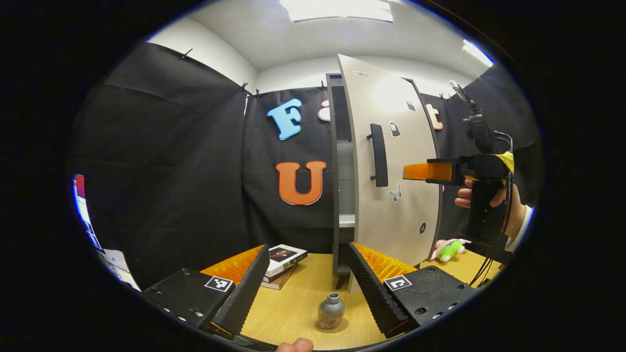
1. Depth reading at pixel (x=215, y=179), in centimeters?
approximately 78.3 centimeters
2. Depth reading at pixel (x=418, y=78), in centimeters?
approximately 116.0 centimeters
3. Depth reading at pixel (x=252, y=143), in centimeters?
approximately 99.2 centimeters
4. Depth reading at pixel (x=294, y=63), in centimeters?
approximately 155.9 centimeters
